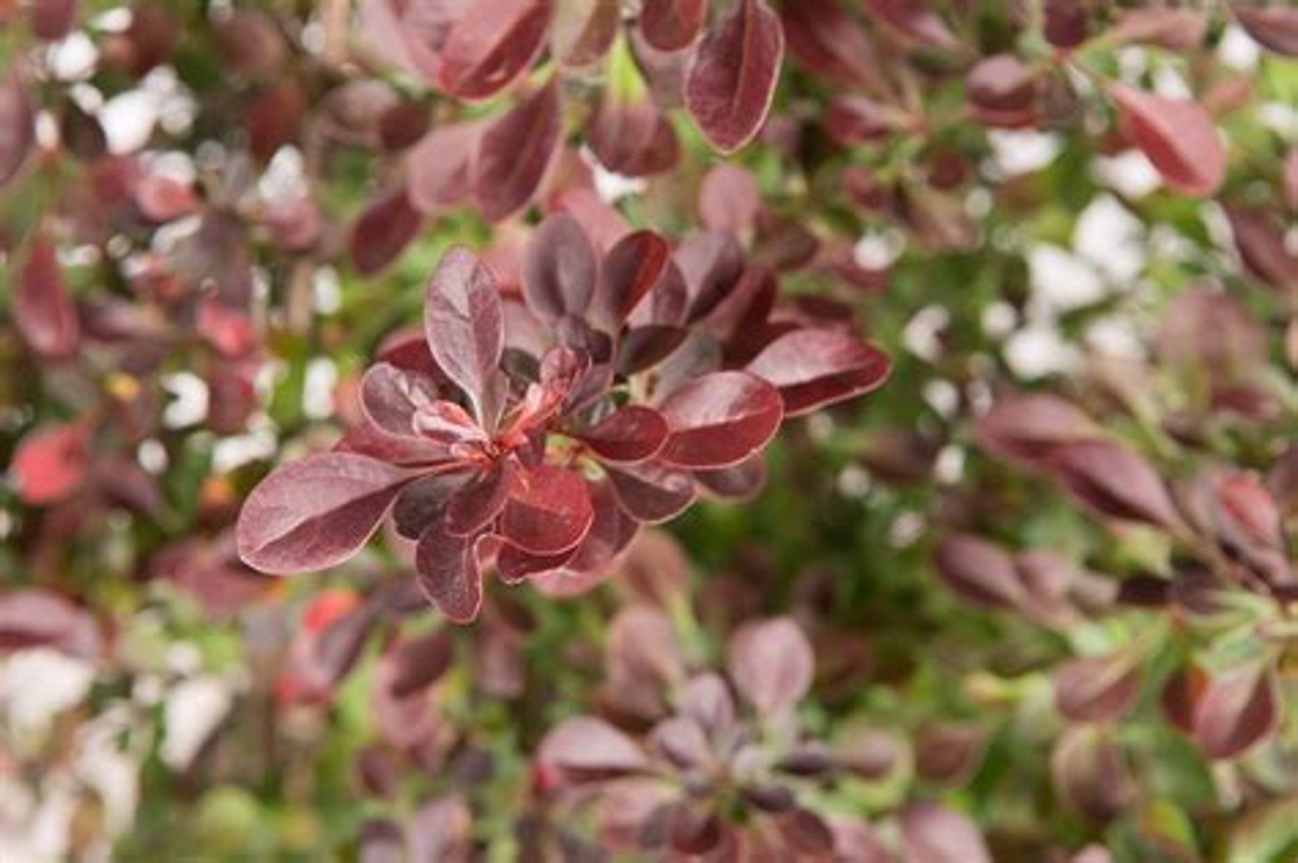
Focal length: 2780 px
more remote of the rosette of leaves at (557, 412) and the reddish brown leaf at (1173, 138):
the reddish brown leaf
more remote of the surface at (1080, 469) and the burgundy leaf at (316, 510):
the surface at (1080, 469)
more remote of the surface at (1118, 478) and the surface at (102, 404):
the surface at (102, 404)
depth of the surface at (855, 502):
573 millimetres
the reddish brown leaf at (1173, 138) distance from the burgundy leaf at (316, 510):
154 millimetres
